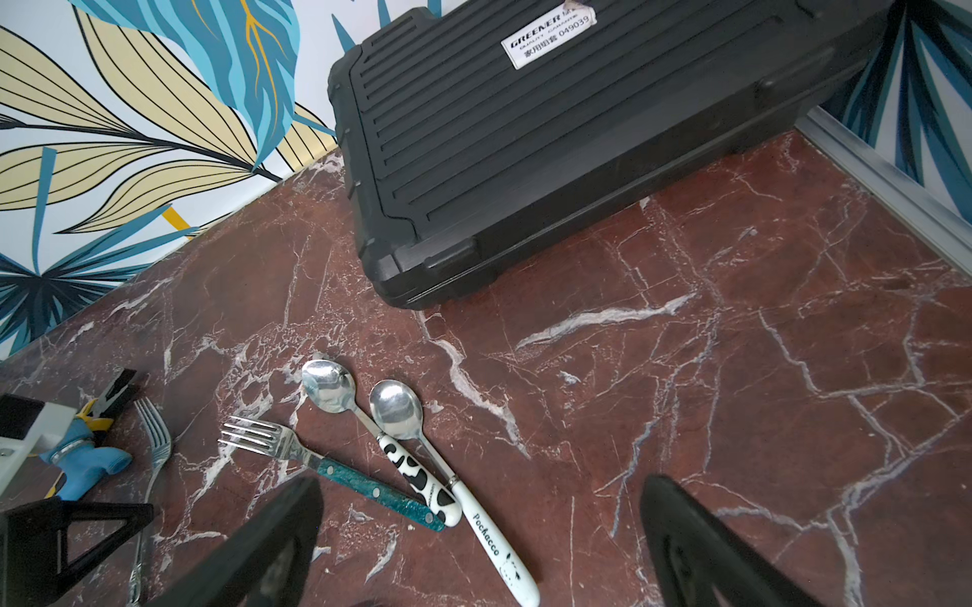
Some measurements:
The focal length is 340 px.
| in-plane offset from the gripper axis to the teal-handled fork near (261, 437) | 20.4 cm left, 16.2 cm down |
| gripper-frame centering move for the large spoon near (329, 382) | 12.7 cm left, 10.0 cm down |
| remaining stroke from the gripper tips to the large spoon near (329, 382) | 16.3 cm |
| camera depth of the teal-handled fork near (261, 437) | 31.7 cm |
